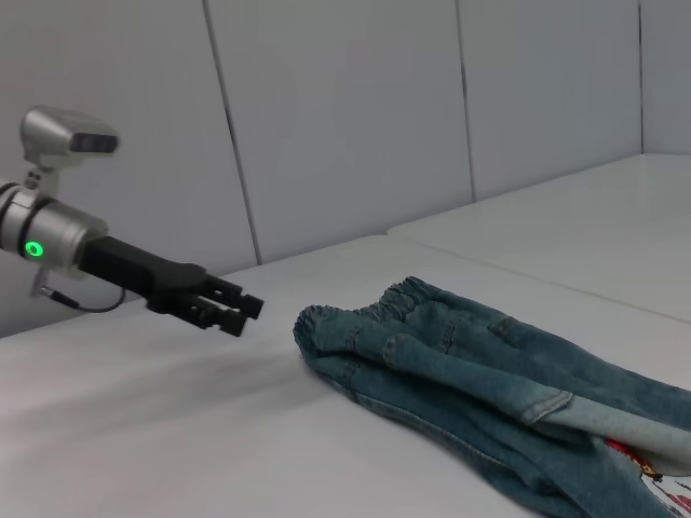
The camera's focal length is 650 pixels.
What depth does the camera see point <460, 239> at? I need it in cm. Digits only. 91.6
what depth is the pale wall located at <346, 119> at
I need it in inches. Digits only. 37.4
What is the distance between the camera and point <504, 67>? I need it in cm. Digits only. 105.2
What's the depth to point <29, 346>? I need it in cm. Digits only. 77.0
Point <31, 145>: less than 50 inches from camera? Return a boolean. True
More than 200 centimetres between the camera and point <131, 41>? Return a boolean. False
